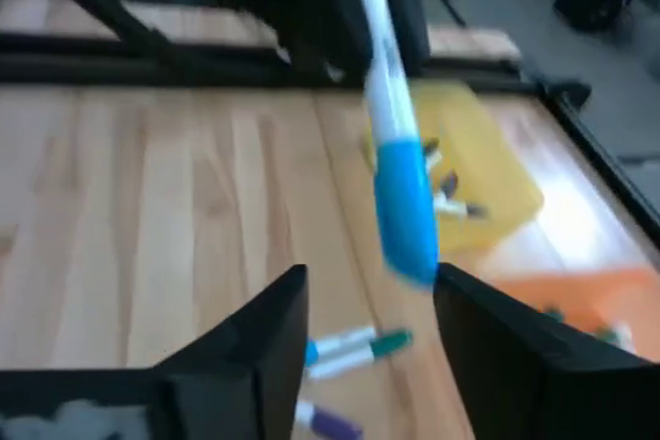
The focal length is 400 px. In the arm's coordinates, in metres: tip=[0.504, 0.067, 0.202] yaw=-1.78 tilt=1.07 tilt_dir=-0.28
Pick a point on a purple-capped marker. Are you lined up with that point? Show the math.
Purple-capped marker: at (322, 421)
Going straight down, the gripper lands at: (377, 285)
Offset right in the picture ≈ 0.003 m
Offset up in the picture ≈ 0.012 m (measured parallel to the ground, though from here the point appears below the landing spot)
Picture right, in the arm's axes = (cos(yaw), sin(yaw)) = (cos(-1.78), sin(-1.78)) = (-0.208, -0.978)
Picture up, in the arm's axes = (-sin(yaw), cos(yaw)) = (0.978, -0.208)
Move = offset right · picture right + offset up · picture up = 0.003 · (-0.208, -0.978) + 0.012 · (0.978, -0.208) = (0.011, -0.005) m
Goal = tip + move = (0.504, 0.067) + (0.011, -0.005) = (0.515, 0.062) m
Length of the move = √(0.011² + (-0.005)²) = 0.012 m
Lined up (within 0.02 m)? 0.012 < 0.02, so yes
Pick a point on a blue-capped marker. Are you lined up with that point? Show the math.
Blue-capped marker: at (403, 190)
Going straight down, the gripper lands at: (377, 285)
Offset right in the picture ≈ 0.003 m
Offset up in the picture ≈ 0.012 m
Picture right, in the arm's axes = (cos(yaw), sin(yaw)) = (cos(-1.78), sin(-1.78)) = (-0.208, -0.978)
Picture up, in the arm's axes = (-sin(yaw), cos(yaw)) = (0.978, -0.208)
Move = offset right · picture right + offset up · picture up = 0.003 · (-0.208, -0.978) + 0.012 · (0.978, -0.208) = (0.011, -0.005) m
Goal = tip + move = (0.504, 0.067) + (0.011, -0.005) = (0.515, 0.062) m
Length of the move = √(0.011² + (-0.005)²) = 0.012 m
Lined up (within 0.02 m)? 0.012 < 0.02, so yes
